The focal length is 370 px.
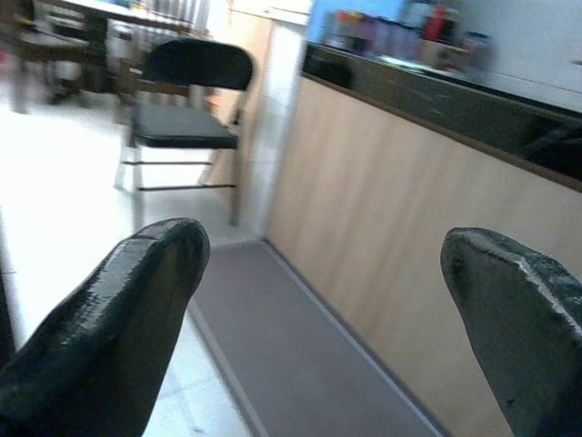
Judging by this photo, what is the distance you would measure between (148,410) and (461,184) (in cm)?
93.1

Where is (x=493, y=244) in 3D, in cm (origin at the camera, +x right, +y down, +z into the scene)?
(4.6, 0.7, 8.4)

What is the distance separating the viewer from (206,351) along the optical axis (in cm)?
106.1

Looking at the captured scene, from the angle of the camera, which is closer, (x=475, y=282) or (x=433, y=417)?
(x=475, y=282)

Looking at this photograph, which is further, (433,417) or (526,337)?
(433,417)

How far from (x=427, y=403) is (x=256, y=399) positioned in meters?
0.477

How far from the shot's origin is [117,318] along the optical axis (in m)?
0.059

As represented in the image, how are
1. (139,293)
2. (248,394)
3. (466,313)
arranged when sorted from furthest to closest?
(248,394), (466,313), (139,293)

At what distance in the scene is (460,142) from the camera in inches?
34.52

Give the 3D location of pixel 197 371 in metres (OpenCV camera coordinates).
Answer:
(-0.257, 0.433, 1.010)

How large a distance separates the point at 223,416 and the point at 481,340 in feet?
3.232

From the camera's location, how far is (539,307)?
6.6 cm

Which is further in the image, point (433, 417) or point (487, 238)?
point (433, 417)

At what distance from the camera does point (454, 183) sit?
899 millimetres

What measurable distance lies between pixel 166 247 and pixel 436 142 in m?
0.945

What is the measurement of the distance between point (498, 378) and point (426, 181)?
3.053 ft

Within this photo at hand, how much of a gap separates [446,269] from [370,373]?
3.599ft

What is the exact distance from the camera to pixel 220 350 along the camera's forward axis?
105.8cm

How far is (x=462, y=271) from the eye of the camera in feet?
0.305

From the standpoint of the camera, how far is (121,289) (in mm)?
63

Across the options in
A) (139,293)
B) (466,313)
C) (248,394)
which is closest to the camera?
(139,293)

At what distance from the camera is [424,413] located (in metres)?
1.004

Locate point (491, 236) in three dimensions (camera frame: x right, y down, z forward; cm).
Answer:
(4.8, 0.5, 8.8)
